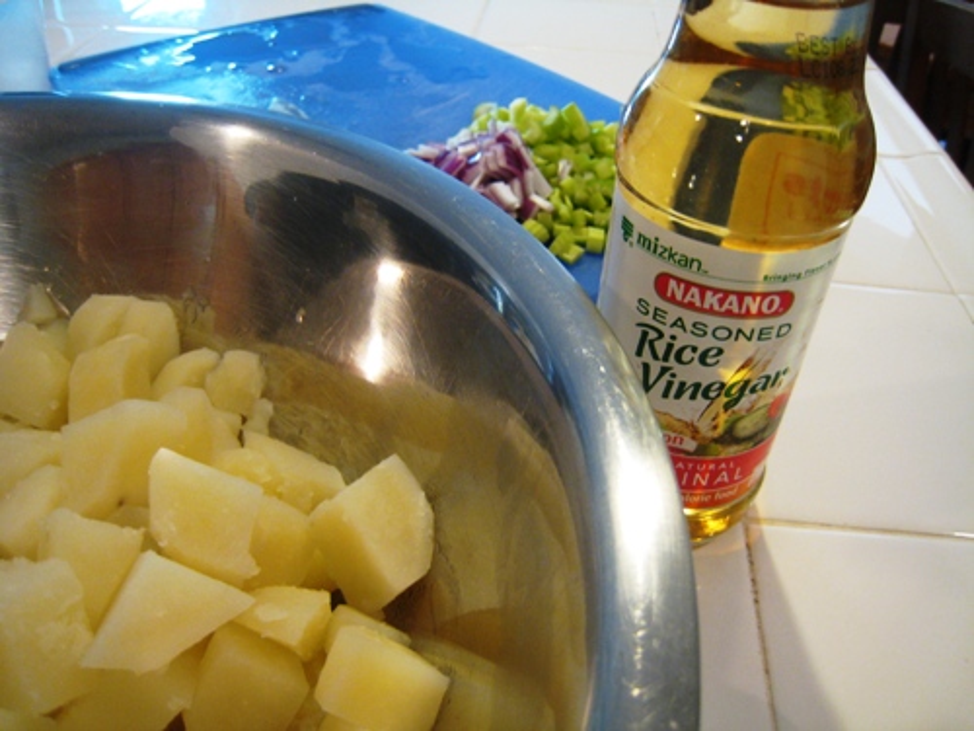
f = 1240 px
gripper opening for the diced cooked potato @ (160, 615): 2.2 cm.
the diced cooked potato @ (160, 615) long side: 3.5 cm.
the bottle label @ (711, 344) distance from the diced cooked potato @ (160, 615): 13.9 cm.
